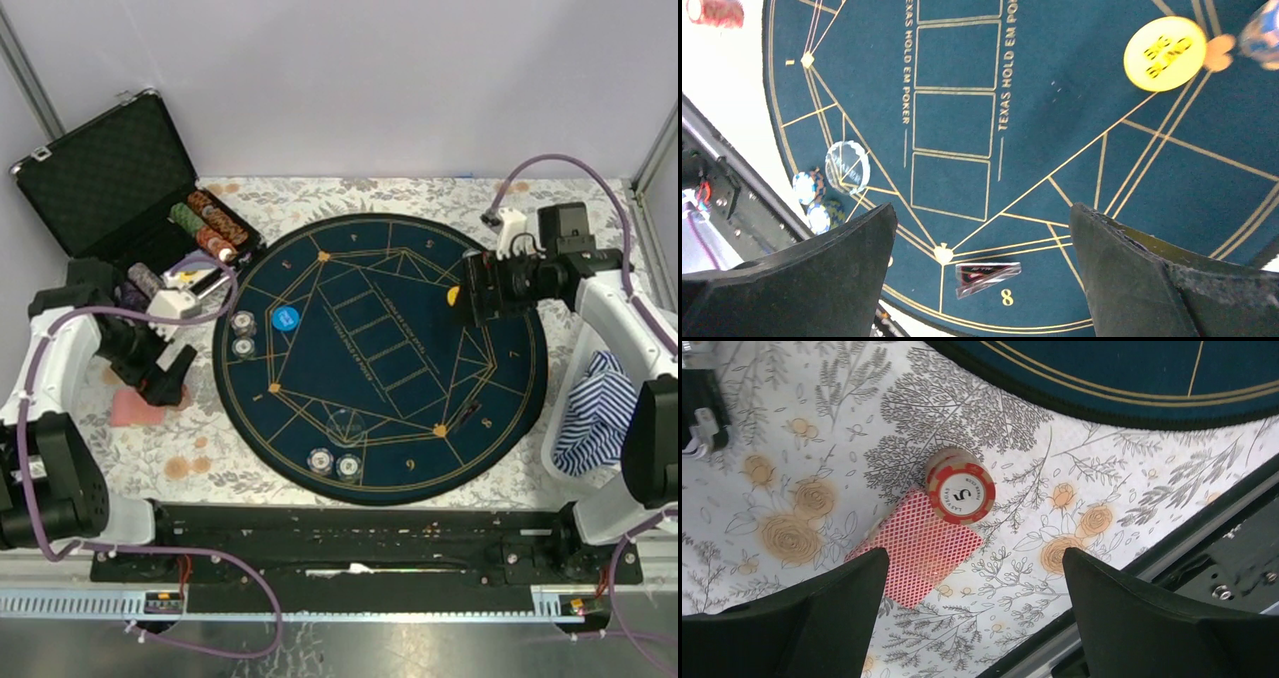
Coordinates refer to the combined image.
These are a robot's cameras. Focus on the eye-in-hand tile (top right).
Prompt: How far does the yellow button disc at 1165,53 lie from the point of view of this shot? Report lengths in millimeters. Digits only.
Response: 216

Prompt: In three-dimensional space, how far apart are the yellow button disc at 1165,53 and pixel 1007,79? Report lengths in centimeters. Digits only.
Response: 12.3

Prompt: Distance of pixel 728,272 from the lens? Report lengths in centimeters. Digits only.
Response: 6.7

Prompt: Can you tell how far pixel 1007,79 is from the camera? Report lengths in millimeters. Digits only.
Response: 272

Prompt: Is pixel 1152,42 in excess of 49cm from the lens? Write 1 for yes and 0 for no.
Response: 0

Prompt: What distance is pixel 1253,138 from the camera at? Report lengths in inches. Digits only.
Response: 8.1

